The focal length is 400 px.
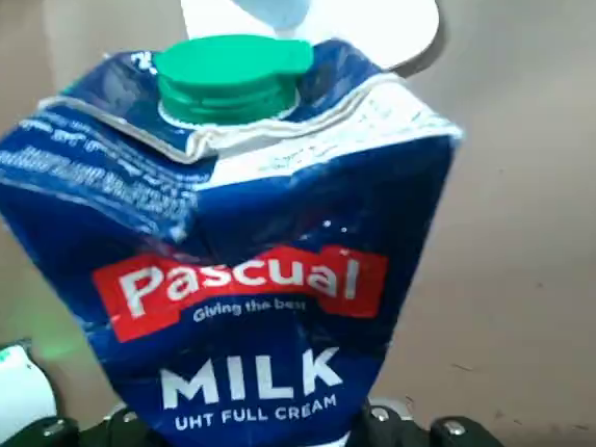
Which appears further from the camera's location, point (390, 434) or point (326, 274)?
point (390, 434)

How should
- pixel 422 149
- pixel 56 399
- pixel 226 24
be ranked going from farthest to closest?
1. pixel 56 399
2. pixel 226 24
3. pixel 422 149

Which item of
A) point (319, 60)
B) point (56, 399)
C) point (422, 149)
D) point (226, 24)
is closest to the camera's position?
point (422, 149)

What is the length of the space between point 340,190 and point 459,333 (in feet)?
1.14

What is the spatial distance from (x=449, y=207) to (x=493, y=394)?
17.0 centimetres

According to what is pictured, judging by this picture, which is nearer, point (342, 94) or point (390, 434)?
point (342, 94)

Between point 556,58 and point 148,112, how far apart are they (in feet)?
1.25

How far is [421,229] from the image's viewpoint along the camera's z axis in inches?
2.74

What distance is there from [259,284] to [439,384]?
1.162ft

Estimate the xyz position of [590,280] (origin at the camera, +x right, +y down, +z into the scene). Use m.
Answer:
(0.238, 0.046, 0.329)

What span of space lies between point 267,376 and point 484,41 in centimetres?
38.1

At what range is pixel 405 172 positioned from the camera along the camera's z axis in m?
0.06

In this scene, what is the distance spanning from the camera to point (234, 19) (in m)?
0.46

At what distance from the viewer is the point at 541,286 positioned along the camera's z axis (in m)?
0.34

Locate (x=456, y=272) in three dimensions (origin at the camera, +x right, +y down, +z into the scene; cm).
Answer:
(14.4, 4.5, 36.8)

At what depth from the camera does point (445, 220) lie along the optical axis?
1.223 feet

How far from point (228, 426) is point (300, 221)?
5.7cm

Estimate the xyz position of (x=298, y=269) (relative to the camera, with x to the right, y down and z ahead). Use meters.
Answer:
(0.000, 0.009, 0.074)

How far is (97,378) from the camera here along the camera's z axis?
542 mm

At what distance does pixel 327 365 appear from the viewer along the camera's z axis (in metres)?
0.09

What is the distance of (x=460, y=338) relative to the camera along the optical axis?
36.5 cm

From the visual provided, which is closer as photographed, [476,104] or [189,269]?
[189,269]

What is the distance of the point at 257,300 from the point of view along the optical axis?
0.08 meters
